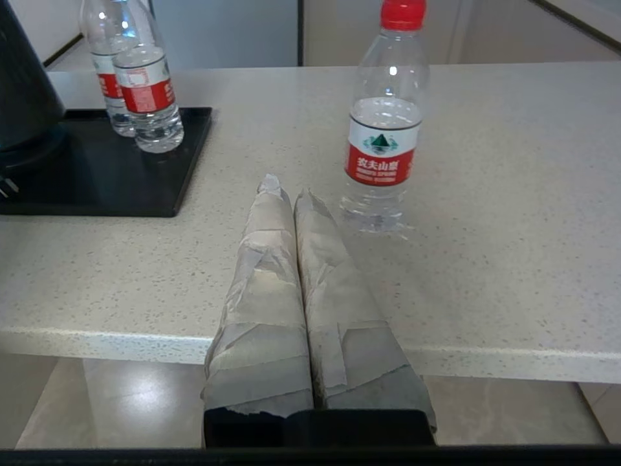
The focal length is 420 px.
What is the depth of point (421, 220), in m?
0.432
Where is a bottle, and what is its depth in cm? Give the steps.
Position in the image: (393, 72)
Edge pixels: (351, 107), (421, 120)
Apparent size = sqrt((421 - 351)^2 + (120 - 107)^2) = 71 px
Physical size ≈ 5.7 cm
Depth = focal length * physical size / apparent size = 420 * 5.7 / 71 = 33.7 cm
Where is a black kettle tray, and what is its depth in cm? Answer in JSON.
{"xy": [106, 180], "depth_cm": 50.5}
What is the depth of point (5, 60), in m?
0.462
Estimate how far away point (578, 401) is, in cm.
110.2
